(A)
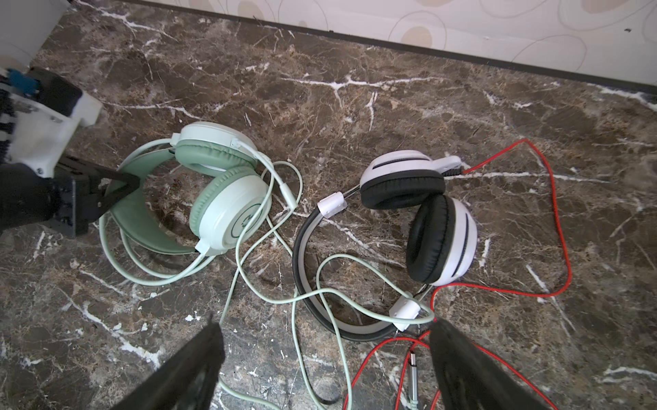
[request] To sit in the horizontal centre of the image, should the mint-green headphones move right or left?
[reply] right
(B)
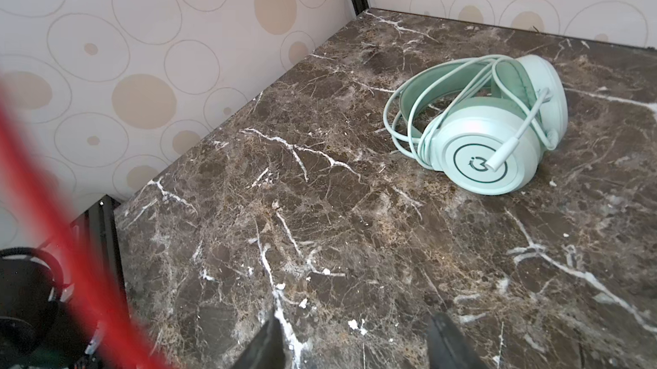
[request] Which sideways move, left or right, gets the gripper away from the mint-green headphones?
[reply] left
